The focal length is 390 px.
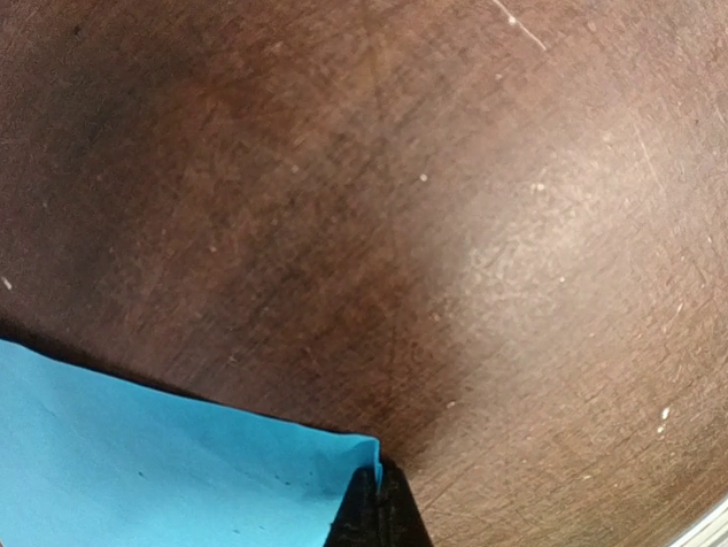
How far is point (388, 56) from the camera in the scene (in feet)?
0.20

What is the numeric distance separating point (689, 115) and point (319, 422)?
4.43 inches

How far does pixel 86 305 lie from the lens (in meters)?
0.07

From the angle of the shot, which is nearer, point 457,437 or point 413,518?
point 413,518

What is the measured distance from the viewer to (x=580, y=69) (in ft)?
0.20

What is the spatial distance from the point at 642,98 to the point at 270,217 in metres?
0.08

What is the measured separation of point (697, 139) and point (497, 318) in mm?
66

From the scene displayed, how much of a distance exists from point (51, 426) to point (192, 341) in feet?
0.22

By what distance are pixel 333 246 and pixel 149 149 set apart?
0.133ft

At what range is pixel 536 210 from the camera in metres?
0.07

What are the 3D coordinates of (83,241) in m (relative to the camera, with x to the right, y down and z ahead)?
(-0.061, -0.007, 0.069)

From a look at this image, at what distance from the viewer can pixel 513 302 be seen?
0.07 metres

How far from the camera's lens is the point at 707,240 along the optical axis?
0.07 meters

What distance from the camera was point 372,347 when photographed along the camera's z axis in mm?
78

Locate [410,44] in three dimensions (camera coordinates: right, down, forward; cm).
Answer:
(0.8, -4.0, 5.9)

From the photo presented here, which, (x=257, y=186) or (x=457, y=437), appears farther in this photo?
(x=457, y=437)

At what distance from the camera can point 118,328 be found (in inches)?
2.99

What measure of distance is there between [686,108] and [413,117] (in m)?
0.07

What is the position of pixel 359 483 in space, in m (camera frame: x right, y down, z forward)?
(-0.001, 0.049, 0.081)

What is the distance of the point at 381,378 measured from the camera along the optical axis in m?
0.08
